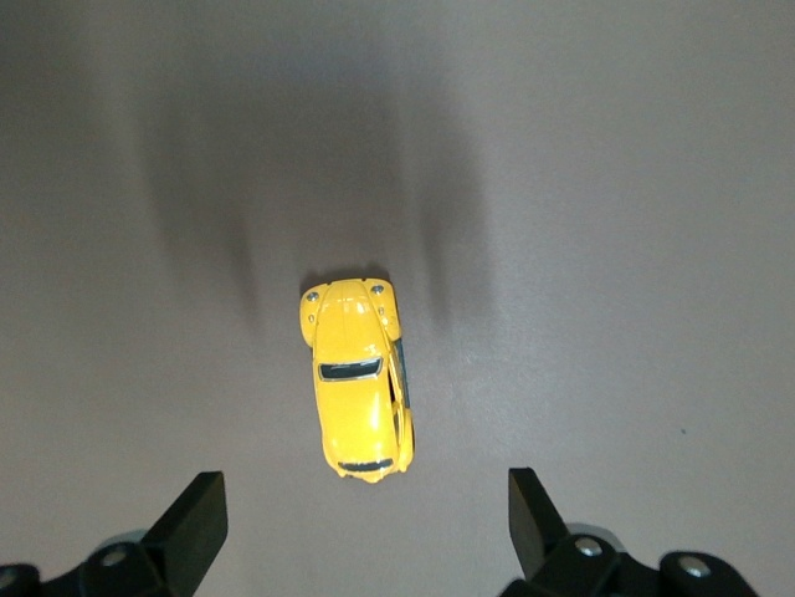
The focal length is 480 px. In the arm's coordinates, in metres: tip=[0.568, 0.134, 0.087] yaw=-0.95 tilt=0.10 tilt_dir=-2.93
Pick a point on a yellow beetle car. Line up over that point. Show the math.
Yellow beetle car: pixel (355, 384)
Where the gripper would land: (378, 417)
Gap right in the image ≈ -0.009 m
Gap up in the image ≈ 0.015 m
Image right, in the arm's axes = (cos(yaw), sin(yaw)) = (cos(-0.95), sin(-0.95)) = (0.582, -0.813)
Image up, in the arm's axes = (-sin(yaw), cos(yaw)) = (0.813, 0.582)
Move = gap right × image right + gap up × image up = -0.009 × (0.582, -0.813) + 0.015 × (0.813, 0.582) = (0.007, 0.016) m
Goal = tip + move = (0.568, 0.134) + (0.007, 0.016) = (0.575, 0.150) m
Length of the move = √(0.007² + 0.016²) = 0.017 m
Lined up before moving (within 0.02 m)? 0.017 < 0.02, so yes
